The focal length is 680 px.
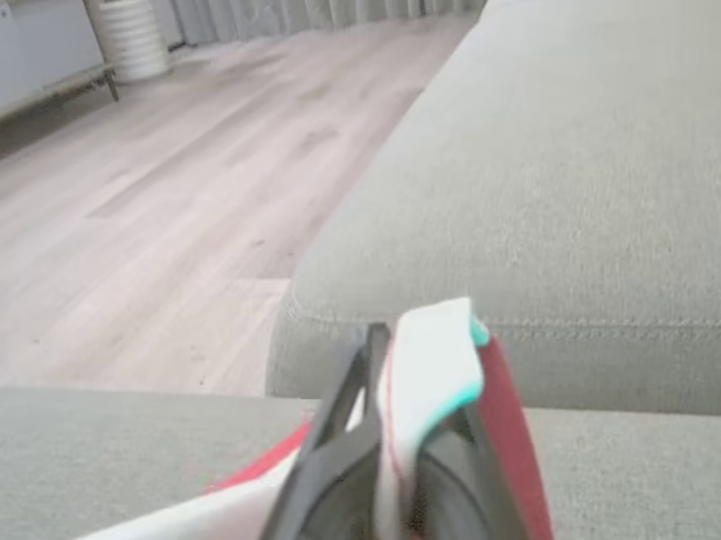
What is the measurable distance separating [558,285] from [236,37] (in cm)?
373.4

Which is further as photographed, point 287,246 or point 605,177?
point 287,246

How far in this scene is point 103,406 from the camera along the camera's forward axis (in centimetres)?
36.6

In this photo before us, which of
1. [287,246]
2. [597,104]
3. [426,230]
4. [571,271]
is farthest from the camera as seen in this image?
[287,246]

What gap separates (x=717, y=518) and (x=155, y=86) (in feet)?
10.28

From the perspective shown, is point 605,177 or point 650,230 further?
point 605,177

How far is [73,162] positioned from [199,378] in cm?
146.5

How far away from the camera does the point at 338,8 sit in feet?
11.72

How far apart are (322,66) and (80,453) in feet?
8.78

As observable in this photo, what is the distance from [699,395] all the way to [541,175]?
0.21 meters

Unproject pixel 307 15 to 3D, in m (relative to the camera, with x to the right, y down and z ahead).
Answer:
(-0.282, -1.358, 3.645)

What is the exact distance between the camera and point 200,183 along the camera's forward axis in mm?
1793

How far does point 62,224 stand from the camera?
67.75 inches

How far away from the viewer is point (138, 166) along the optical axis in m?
2.05

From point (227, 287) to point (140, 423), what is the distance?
0.93m

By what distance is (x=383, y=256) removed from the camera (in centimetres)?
49.2

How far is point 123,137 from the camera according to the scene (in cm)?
239.0

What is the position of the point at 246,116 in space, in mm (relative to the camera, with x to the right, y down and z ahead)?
(-383, -519, 2318)

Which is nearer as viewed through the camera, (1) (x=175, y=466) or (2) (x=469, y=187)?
(1) (x=175, y=466)

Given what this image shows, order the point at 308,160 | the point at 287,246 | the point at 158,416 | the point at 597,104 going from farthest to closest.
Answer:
1. the point at 308,160
2. the point at 287,246
3. the point at 597,104
4. the point at 158,416

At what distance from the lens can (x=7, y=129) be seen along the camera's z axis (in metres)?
2.85

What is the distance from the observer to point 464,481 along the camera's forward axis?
70 mm

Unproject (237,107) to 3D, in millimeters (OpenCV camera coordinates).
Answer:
(-439, -583, 2453)
